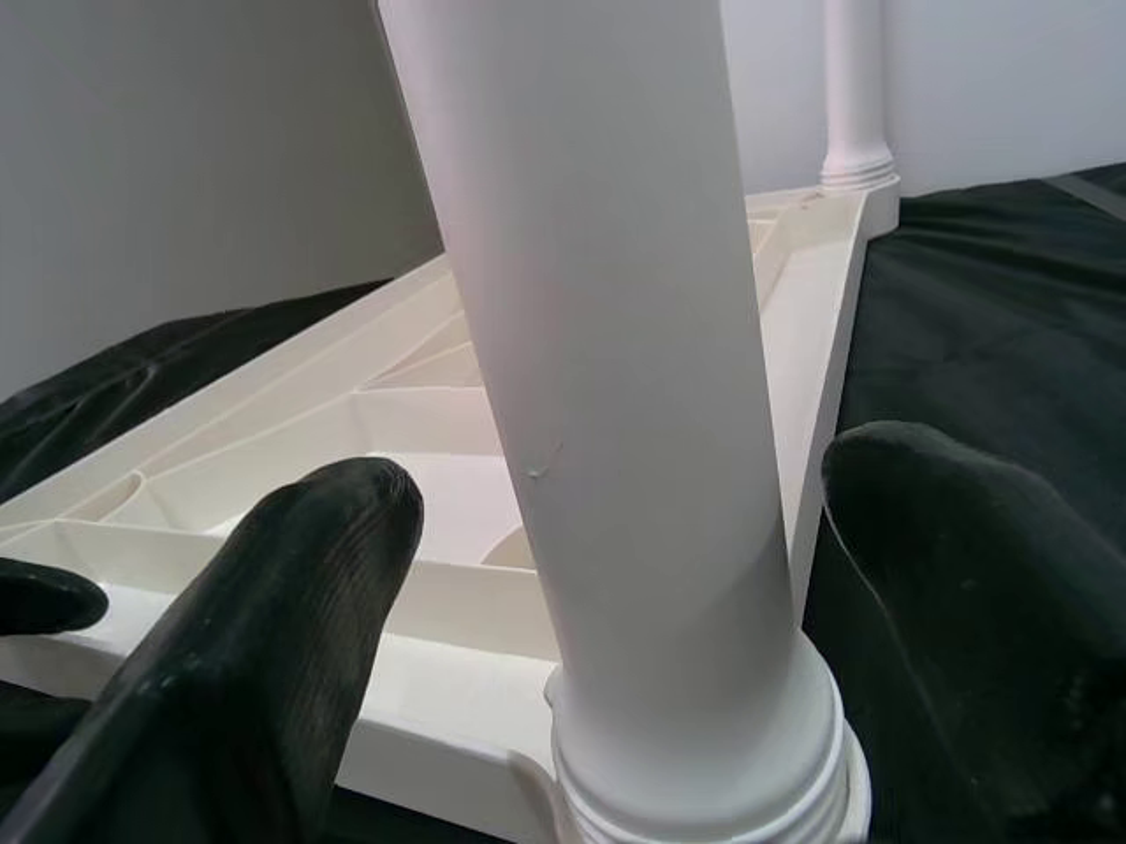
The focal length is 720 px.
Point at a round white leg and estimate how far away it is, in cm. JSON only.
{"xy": [600, 350], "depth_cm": 7.7}
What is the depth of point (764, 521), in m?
0.092
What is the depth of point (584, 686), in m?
0.097
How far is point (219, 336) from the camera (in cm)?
67.4
